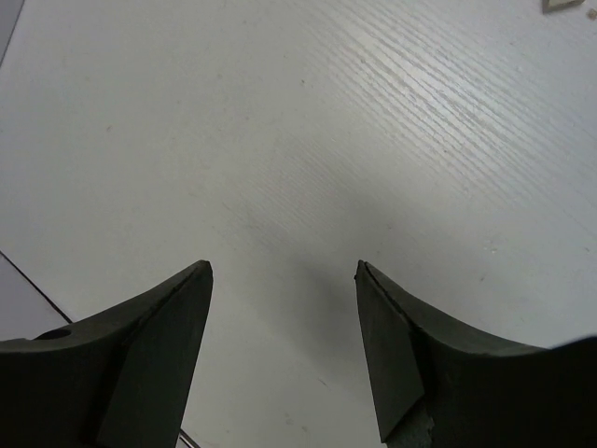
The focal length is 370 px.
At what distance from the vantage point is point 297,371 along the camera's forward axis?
32.5 cm

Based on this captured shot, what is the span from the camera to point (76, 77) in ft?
1.104

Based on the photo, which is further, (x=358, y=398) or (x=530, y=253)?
(x=358, y=398)

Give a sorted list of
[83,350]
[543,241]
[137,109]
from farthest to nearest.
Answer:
[137,109] > [543,241] > [83,350]

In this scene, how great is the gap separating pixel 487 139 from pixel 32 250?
44.9 centimetres

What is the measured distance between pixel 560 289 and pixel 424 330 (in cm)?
23.5

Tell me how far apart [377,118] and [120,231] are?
0.852 feet

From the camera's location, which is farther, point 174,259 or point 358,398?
point 174,259

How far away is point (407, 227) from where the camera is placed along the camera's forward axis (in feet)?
0.907

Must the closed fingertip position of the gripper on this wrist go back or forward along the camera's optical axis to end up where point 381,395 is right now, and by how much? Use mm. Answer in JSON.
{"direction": "back", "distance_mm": 39}

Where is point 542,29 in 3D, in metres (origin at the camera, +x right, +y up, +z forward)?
(0.156, 0.128, 0.231)

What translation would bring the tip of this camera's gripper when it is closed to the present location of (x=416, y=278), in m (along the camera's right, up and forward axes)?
(0.097, -0.021, 0.132)

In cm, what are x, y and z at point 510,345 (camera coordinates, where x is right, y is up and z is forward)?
(4.2, -2.3, 7.2)

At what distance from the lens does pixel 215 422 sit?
361mm

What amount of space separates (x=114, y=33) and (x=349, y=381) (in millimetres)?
366

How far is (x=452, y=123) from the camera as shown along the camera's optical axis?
25.5cm

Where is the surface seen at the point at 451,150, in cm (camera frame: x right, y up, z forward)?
(10.9, 5.6, 25.9)

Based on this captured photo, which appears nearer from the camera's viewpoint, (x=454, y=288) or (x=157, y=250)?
(x=454, y=288)

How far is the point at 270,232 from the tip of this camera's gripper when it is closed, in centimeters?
16.1

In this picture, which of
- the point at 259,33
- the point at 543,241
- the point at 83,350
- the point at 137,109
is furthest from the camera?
the point at 137,109

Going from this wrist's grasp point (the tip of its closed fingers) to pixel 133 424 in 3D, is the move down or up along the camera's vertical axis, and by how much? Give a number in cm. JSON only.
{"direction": "down", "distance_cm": 2.7}

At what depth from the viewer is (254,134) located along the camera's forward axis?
0.977ft

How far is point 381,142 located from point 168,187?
0.191 meters

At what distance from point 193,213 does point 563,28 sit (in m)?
0.300

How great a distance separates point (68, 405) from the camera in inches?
2.37

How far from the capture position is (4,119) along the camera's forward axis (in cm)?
37.0

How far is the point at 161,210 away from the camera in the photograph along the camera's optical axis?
0.336 metres
